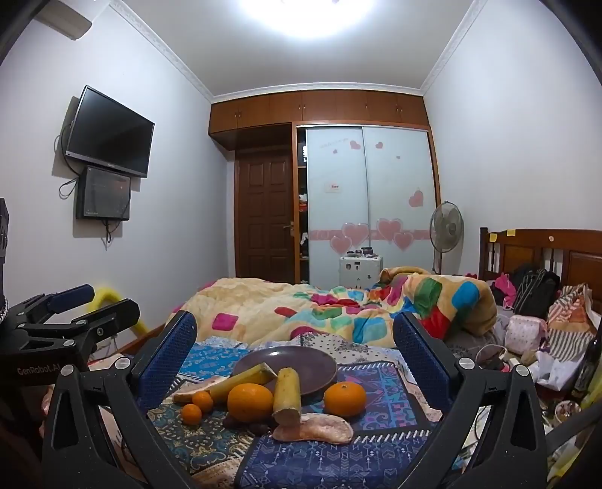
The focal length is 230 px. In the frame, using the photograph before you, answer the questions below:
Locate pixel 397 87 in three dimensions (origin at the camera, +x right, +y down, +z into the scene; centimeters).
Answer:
(119.4, -187.2, 201.7)

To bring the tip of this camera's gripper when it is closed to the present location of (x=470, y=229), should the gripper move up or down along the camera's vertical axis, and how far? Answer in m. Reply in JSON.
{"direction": "up", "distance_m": 0.206}

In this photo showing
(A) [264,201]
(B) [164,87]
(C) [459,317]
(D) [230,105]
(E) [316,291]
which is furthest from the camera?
(A) [264,201]

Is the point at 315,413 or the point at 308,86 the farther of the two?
the point at 308,86

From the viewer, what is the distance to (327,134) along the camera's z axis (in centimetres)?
224.4

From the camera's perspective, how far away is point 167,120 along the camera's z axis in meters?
1.593

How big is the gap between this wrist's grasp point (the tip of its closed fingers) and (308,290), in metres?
1.100

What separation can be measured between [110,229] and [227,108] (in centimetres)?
200.5

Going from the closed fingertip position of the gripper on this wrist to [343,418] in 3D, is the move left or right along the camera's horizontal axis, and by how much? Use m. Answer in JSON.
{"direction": "right", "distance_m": 0.070}

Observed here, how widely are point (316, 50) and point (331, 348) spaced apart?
231.7cm

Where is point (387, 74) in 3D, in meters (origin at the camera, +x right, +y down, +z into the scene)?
(1.001, -1.875, 1.821)

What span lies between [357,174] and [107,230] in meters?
2.207

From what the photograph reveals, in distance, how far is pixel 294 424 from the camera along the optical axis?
0.237 metres

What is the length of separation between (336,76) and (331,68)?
16.1 cm

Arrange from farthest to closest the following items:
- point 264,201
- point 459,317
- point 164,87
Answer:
point 264,201, point 164,87, point 459,317

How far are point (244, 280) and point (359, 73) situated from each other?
235.2cm

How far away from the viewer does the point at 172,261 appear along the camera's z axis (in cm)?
181.3

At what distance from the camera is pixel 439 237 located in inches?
63.85

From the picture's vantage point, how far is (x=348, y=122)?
215.8cm

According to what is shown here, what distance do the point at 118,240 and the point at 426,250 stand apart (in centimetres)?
265.4

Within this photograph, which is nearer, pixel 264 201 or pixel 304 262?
pixel 304 262

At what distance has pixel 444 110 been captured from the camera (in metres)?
1.623

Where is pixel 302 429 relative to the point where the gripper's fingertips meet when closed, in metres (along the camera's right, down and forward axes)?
(0.009, 0.194, 0.105)

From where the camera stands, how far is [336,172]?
2.254m

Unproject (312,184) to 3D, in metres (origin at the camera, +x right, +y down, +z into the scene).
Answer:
(0.189, -0.666, 2.306)

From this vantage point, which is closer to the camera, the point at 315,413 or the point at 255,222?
the point at 315,413

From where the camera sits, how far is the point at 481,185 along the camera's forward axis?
131.0cm
